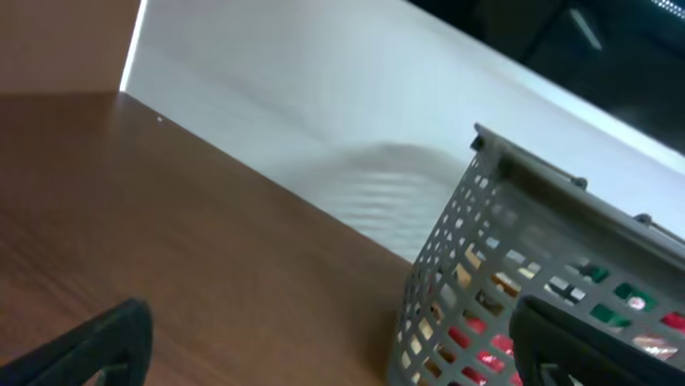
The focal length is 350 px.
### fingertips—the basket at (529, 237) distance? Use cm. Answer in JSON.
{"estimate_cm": 21.7}

